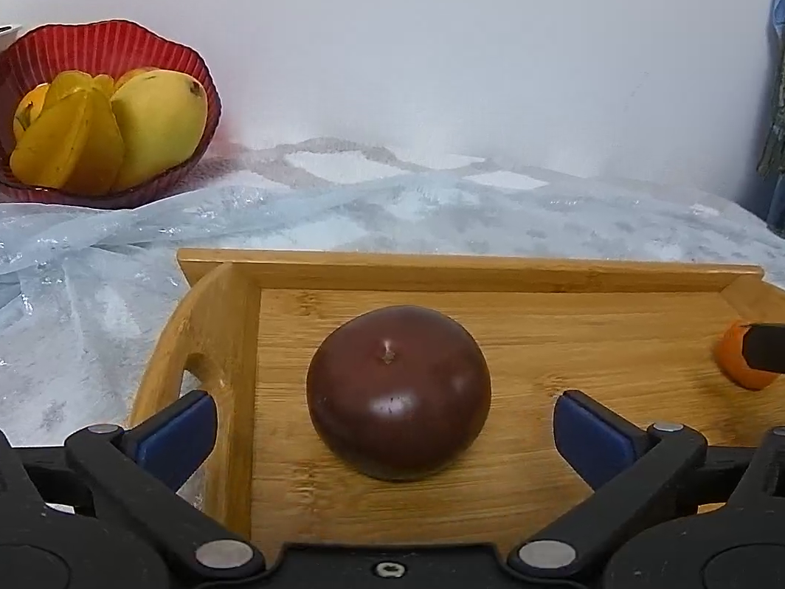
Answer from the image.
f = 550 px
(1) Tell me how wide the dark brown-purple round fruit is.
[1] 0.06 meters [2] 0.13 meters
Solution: 1
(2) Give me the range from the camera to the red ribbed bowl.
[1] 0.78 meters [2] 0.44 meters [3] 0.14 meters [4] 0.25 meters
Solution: 2
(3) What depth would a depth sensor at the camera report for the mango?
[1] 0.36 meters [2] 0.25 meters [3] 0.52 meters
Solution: 1
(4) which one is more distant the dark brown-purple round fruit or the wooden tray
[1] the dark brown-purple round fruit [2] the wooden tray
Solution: 2
